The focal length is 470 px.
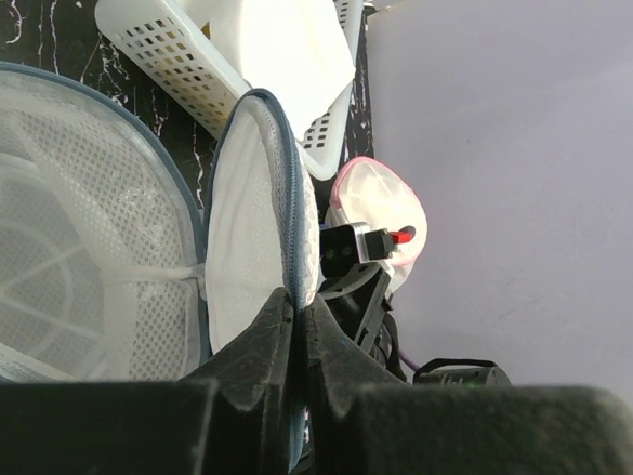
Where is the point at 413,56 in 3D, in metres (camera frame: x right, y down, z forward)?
(0.182, -0.338, 0.884)

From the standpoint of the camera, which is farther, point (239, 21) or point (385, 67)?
point (385, 67)

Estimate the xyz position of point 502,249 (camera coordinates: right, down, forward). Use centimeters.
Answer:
(30.3, 2.0, 76.8)

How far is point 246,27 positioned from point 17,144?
0.661 feet

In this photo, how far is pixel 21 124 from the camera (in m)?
0.22

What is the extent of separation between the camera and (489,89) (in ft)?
2.64

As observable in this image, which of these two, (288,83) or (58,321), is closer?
(58,321)

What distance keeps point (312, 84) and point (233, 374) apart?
1.368 ft

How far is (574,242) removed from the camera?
2.346ft

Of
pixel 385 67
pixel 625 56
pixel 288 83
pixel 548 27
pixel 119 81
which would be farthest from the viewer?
pixel 385 67

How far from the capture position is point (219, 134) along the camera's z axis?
452 millimetres

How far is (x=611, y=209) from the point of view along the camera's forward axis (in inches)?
27.32

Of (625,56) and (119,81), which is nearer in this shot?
(119,81)

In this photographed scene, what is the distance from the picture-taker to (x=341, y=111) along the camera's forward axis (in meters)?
0.50

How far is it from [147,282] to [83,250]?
0.128 ft

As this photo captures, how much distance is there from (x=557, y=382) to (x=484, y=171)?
35.2 centimetres

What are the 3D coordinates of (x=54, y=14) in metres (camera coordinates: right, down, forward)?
(-0.192, -0.164, 0.338)

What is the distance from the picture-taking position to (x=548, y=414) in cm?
3.3

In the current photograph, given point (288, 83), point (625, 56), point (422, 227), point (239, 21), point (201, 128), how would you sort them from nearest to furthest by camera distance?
point (239, 21), point (288, 83), point (201, 128), point (422, 227), point (625, 56)

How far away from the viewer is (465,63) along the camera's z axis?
0.83 metres

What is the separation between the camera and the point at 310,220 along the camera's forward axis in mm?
138

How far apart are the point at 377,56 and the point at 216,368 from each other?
931mm

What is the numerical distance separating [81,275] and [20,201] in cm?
4.9
